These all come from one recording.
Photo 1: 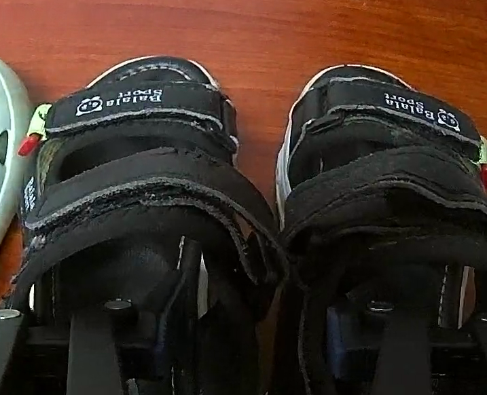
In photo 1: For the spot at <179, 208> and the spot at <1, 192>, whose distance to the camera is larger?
spot at <1, 192>
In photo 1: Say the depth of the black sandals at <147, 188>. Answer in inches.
4.6
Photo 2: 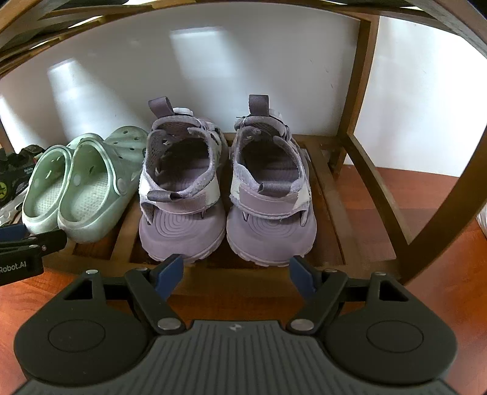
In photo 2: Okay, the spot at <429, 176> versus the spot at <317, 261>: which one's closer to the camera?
spot at <317, 261>
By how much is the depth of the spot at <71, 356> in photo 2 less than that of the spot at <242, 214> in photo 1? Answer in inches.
3.2
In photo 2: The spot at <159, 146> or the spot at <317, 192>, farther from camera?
spot at <317, 192>
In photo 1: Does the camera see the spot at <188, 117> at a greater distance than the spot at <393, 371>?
yes
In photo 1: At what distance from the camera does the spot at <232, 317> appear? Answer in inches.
4.5
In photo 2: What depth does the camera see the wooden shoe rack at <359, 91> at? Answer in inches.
9.3
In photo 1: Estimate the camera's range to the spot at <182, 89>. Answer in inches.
6.9
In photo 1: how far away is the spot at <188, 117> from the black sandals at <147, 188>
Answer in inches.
2.3
